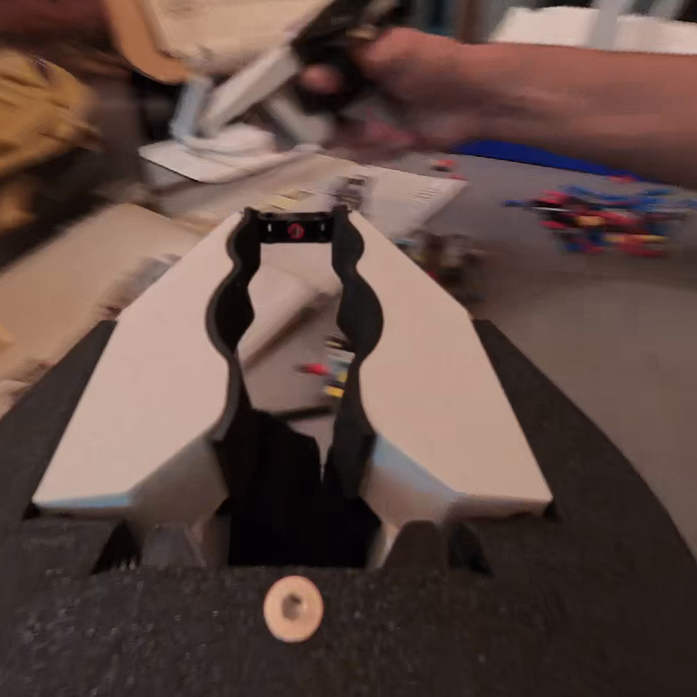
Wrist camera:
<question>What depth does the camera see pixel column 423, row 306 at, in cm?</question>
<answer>10.2 cm</answer>
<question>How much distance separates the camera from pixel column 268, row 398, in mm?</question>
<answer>271 mm</answer>
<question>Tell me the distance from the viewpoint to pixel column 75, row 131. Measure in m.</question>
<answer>0.348 m</answer>
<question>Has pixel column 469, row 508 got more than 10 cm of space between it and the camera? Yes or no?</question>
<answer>no</answer>
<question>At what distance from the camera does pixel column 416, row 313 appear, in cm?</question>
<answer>9.9 cm</answer>
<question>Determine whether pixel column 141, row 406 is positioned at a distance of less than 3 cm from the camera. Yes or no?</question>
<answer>no</answer>
